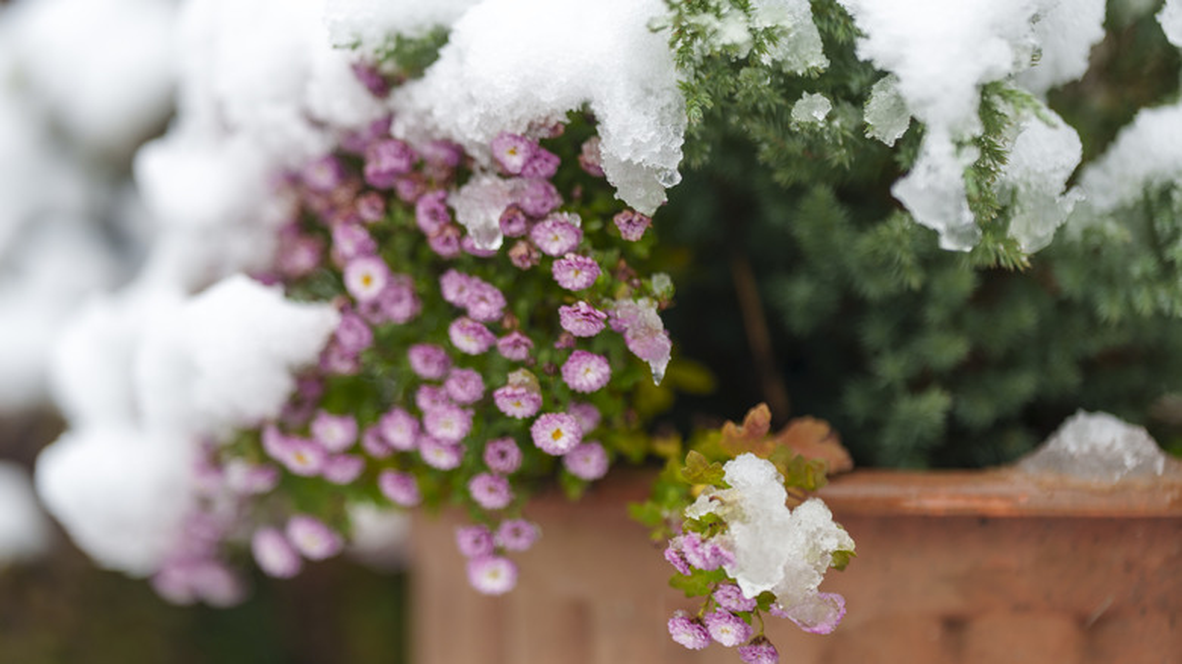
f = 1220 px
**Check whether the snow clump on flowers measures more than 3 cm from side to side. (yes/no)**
yes

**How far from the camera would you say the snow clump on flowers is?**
roughly 52.1 cm

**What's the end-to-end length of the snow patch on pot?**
roughly 7.6 cm

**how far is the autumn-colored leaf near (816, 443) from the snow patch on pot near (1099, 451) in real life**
roughly 13.6 cm

